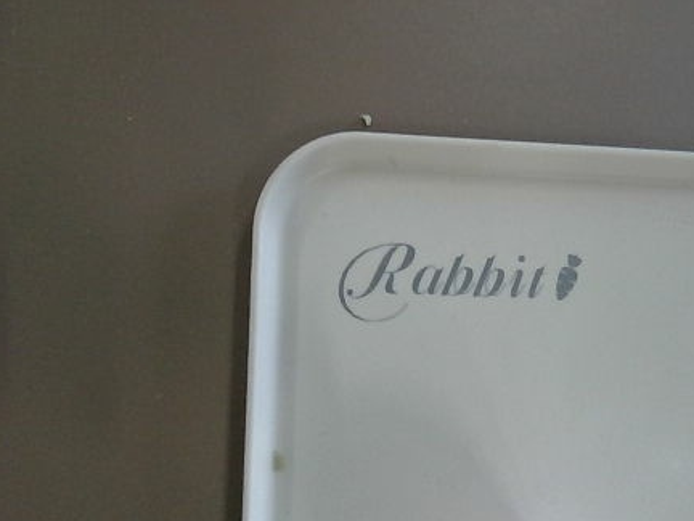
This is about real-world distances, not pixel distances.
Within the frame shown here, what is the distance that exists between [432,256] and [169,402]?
102 millimetres

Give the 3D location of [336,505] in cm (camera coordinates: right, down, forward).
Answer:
(-0.3, 8.2, 25.0)

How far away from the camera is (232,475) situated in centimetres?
25.0

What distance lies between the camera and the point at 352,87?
0.884ft

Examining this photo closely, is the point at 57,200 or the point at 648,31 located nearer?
the point at 57,200

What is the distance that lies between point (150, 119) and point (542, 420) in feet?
0.56

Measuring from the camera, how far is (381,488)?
25.2 centimetres

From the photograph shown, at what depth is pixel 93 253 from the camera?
255 millimetres

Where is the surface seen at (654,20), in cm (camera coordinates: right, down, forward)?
(11.9, -9.3, 28.3)

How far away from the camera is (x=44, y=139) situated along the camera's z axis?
0.846ft

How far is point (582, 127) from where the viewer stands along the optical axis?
0.28 meters

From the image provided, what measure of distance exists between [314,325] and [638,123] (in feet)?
0.47

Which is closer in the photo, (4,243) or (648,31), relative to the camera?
(4,243)

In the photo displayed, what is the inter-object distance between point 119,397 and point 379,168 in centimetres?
11.7

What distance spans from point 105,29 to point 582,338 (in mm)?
199

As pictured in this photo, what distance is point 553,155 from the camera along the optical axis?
26.6 centimetres

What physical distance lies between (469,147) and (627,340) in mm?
90

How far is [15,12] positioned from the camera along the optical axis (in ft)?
0.86

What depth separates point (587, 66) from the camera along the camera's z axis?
0.28 m

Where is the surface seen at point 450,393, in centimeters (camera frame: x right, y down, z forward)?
(3.6, 4.6, 25.8)

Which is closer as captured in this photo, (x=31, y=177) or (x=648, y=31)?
(x=31, y=177)
